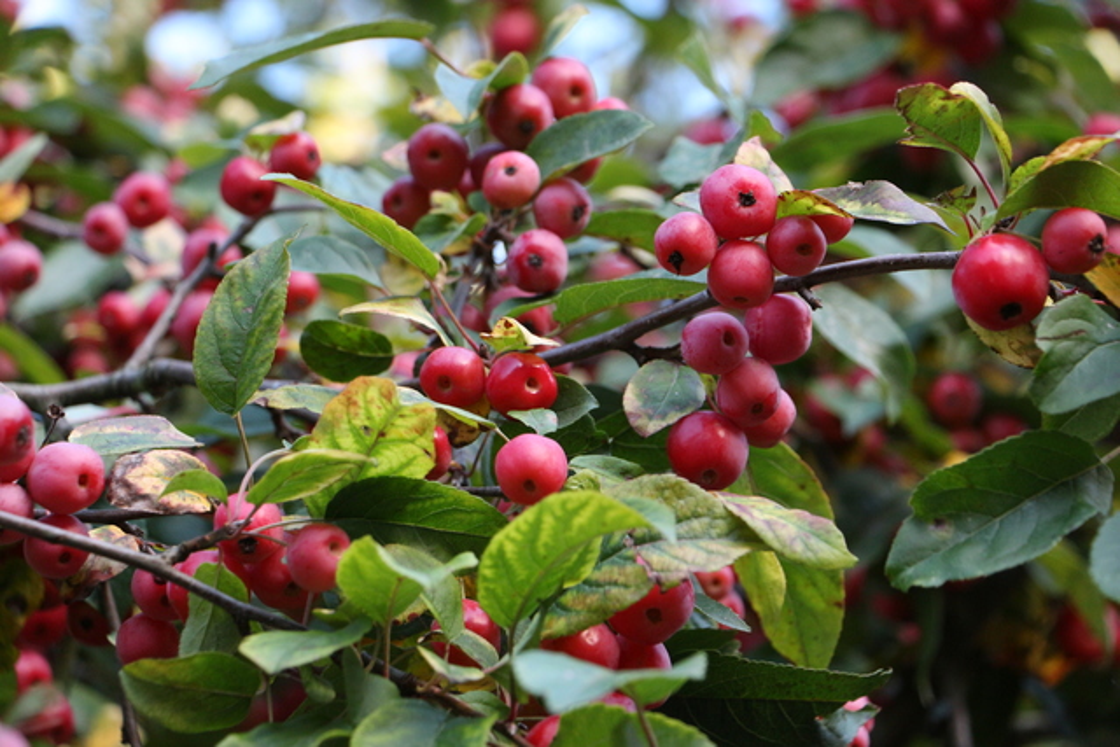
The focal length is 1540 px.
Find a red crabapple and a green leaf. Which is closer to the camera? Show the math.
Red crabapple: pixel (1000, 282), depth ≈ 29.4 cm
Green leaf: pixel (307, 46), depth ≈ 38.0 cm
Depths: 29.4 < 38.0
Closer: red crabapple
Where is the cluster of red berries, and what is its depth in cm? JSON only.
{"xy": [760, 326], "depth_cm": 31.4}
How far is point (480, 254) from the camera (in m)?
0.380
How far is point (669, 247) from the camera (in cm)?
30.4
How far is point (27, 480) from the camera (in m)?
0.293
